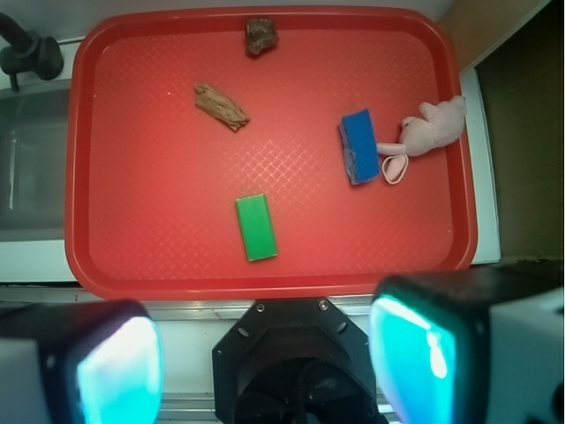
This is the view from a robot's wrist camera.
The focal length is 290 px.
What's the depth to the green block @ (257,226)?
Approximately 0.289 m.
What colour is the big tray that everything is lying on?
The tray is red.
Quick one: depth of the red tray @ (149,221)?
Close to 0.291 m.
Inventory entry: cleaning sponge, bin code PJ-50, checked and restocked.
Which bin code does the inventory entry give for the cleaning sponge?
The bin code given is PJ-50.
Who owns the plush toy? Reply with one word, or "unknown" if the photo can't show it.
Unknown
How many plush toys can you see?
There is one plush toy.
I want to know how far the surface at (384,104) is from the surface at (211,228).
About 0.224 m apart.
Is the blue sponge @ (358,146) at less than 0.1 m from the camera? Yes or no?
no
